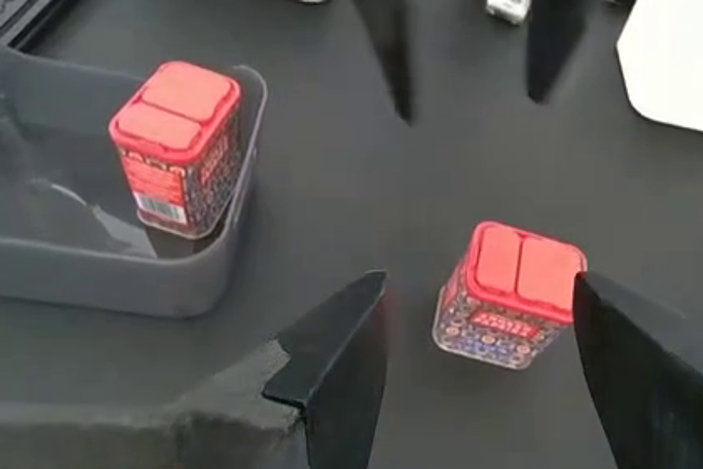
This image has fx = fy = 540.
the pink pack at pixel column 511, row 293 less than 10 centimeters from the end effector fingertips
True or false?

false

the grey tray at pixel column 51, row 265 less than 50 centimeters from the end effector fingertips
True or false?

true

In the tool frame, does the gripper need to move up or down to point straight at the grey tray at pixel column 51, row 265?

down

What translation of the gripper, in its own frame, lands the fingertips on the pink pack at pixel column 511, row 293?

right by 3.1 centimeters, down by 8.1 centimeters, forward by 15.3 centimeters

